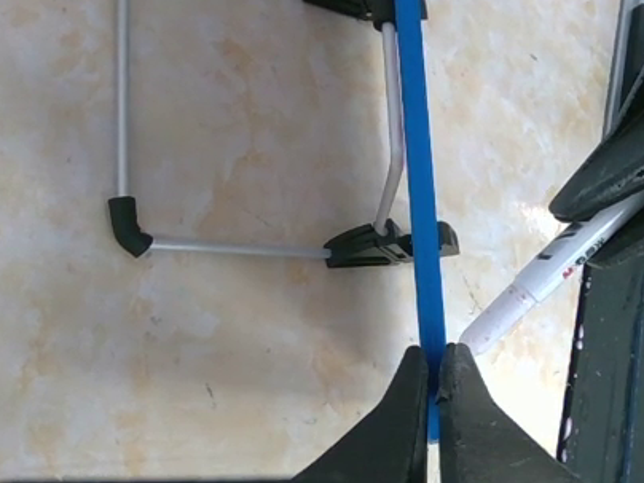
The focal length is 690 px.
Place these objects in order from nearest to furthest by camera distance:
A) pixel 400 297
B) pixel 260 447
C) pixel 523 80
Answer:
pixel 260 447
pixel 400 297
pixel 523 80

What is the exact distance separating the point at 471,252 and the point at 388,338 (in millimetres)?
86

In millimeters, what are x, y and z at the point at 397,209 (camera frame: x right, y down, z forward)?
(44, -18, 392)

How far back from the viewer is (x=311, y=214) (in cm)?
36.2

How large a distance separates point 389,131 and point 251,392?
15.2 cm

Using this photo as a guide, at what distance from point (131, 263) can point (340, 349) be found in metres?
0.109

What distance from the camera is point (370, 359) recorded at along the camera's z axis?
36.1cm

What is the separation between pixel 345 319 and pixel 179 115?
4.99 inches

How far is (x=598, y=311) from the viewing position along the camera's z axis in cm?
46.7

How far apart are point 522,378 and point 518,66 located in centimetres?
22.1

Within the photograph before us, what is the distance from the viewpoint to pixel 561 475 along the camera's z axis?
3.02 inches

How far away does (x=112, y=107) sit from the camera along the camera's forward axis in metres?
0.321

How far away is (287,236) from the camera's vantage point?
0.352 meters

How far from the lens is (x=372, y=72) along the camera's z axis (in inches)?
15.96

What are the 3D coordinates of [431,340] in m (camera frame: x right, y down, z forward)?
(0.024, 0.022, 0.149)

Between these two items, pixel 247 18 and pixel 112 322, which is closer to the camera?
pixel 112 322

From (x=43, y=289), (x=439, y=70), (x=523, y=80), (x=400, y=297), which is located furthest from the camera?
(x=523, y=80)

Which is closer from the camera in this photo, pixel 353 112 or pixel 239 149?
pixel 239 149

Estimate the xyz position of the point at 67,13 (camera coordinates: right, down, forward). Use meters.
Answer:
(-0.107, -0.097, 0.321)

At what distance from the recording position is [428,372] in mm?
127

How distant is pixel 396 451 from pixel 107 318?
9.18 inches

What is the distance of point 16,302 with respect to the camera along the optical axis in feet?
0.933

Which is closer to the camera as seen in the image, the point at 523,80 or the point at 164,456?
the point at 164,456
